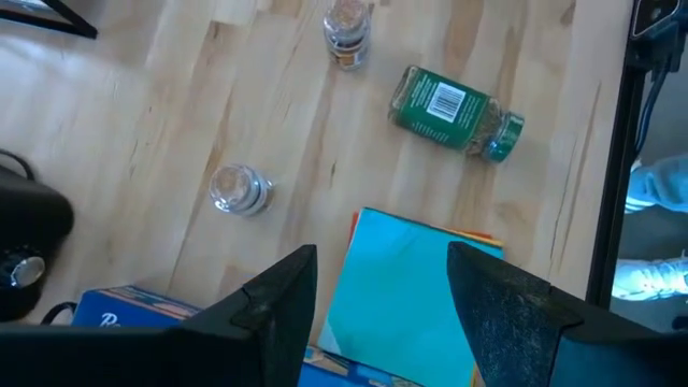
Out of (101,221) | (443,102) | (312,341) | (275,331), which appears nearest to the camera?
(275,331)

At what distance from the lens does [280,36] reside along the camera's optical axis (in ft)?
1.145

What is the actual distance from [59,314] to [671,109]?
24.16 inches

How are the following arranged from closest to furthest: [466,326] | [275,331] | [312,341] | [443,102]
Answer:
[275,331] < [466,326] < [443,102] < [312,341]

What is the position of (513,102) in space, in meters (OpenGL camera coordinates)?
(0.160, 0.090, -0.330)

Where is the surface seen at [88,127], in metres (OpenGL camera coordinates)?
(-0.257, 0.069, -0.345)

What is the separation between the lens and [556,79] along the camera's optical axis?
1.088ft

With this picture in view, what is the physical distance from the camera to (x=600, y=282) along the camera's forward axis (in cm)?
30.6

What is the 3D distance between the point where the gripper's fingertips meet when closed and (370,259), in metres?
0.194

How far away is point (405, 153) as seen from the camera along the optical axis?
0.328m

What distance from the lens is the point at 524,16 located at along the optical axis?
34.1 cm

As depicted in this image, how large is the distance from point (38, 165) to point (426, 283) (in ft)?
1.283

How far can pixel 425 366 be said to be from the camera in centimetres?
28.7

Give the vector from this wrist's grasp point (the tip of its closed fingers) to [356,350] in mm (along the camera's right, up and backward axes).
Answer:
(-2, -110, -181)

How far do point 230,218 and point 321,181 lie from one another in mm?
93

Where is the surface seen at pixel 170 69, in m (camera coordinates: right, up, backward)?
(-0.177, 0.129, -0.349)

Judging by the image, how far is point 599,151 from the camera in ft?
1.053

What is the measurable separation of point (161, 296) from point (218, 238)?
0.072 meters

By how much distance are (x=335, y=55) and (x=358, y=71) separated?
30mm

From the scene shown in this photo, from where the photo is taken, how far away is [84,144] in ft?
1.123

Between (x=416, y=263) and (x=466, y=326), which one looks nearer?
(x=466, y=326)

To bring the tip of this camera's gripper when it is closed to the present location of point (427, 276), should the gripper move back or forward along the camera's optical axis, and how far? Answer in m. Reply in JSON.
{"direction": "forward", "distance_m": 0.187}

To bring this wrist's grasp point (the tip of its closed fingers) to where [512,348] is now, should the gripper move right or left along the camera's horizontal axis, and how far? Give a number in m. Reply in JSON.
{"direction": "right", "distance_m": 0.024}

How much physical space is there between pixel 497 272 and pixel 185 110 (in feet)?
1.122

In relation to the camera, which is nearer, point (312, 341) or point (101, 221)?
point (312, 341)

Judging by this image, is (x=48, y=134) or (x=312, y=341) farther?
(x=48, y=134)

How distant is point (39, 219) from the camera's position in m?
0.301
